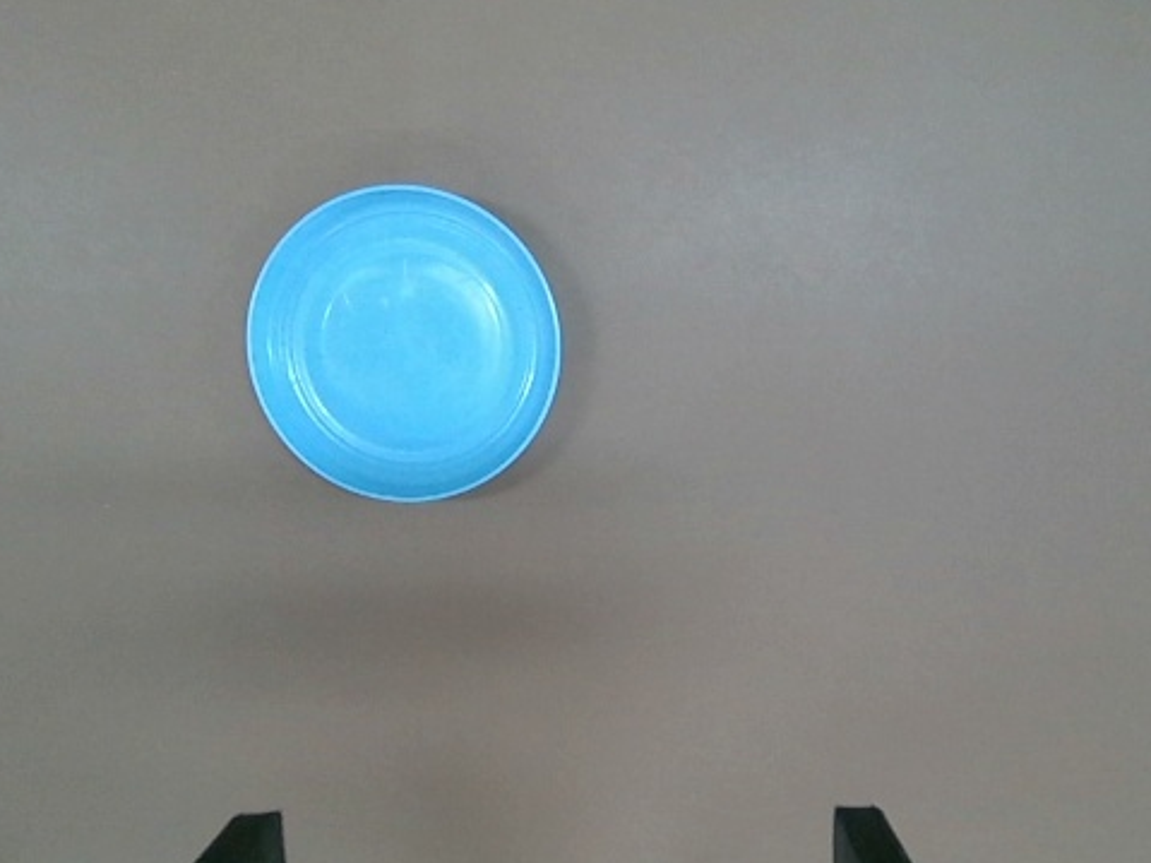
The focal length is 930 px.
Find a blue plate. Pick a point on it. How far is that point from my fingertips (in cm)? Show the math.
Where the fingertips would meet: at (559, 825), depth ≈ 16.4 cm
Blue plate: at (404, 337), depth ≈ 60.5 cm
Ahead = object depth − fingertip depth = 60.5 − 16.4 = 44.1 cm
Right of the fingertips ≈ -12.9 cm
Down from the fingertips ≈ -15.7 cm
Distance = √(ahead² + right² + down²) = √(44.1² + (-12.9)² + (-15.7)²) = 48.6 cm
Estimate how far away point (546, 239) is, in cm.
59.7
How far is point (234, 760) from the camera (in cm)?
66.3
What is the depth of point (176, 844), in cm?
67.6
